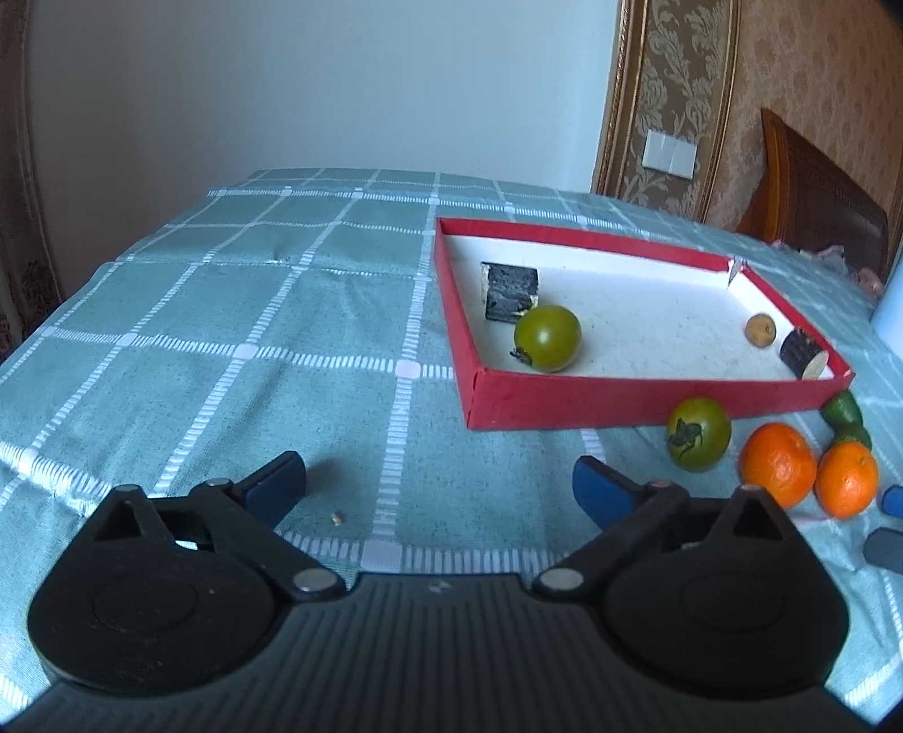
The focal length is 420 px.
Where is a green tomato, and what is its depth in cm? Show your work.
Location: (547, 338)
Opposite edges: (528, 310), (570, 362)
Apparent span = sqrt((570 - 528)^2 + (362 - 310)^2) = 67 px
Physical span: about 3.4 cm
Depth = focal length * physical span / apparent span = 420 * 3.4 / 67 = 21.3 cm
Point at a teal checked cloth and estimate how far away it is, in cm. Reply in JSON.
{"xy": [254, 315], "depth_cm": 24.4}
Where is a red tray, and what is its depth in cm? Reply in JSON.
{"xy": [621, 394], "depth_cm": 17.5}
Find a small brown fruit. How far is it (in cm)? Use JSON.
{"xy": [759, 329], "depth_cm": 26.8}
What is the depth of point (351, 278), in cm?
29.2
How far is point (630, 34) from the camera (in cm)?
60.8
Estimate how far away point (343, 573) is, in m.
0.12
